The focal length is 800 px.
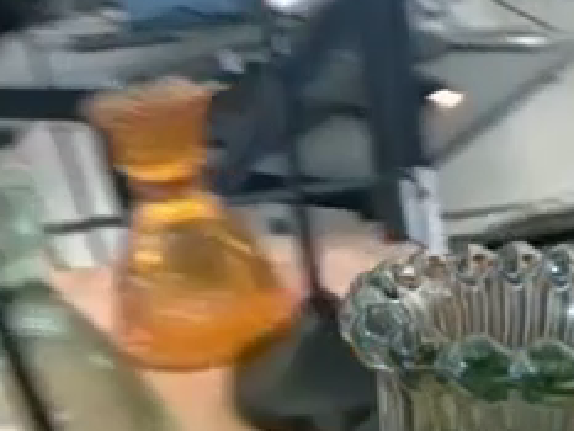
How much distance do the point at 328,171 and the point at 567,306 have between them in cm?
66.3

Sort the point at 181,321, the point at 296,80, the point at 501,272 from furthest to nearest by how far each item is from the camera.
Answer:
the point at 296,80, the point at 181,321, the point at 501,272

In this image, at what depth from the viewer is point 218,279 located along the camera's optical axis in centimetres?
29.7

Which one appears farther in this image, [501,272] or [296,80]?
[296,80]

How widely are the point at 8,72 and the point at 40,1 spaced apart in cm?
21.9

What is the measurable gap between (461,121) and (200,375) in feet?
1.94

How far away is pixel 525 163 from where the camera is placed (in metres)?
3.03

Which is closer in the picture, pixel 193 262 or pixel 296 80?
pixel 193 262

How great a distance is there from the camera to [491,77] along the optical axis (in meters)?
0.95

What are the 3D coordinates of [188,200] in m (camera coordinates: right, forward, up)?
(-0.034, 0.298, 0.005)

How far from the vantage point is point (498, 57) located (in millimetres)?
1033

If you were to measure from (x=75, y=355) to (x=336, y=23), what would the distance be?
345 mm

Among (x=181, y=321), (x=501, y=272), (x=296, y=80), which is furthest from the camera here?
(x=296, y=80)

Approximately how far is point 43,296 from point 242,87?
0.71 m

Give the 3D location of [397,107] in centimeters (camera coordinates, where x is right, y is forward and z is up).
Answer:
(7.7, 54.9, 7.3)

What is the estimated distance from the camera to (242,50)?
981 millimetres

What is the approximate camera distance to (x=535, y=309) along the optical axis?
9.5 cm

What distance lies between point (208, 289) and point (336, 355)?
0.222ft

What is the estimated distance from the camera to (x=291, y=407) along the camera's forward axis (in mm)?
241

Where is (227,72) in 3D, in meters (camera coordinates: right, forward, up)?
(-0.062, 0.971, 0.162)

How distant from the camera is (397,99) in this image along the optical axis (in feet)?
1.79

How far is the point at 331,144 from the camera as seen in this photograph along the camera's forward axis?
2.671 ft
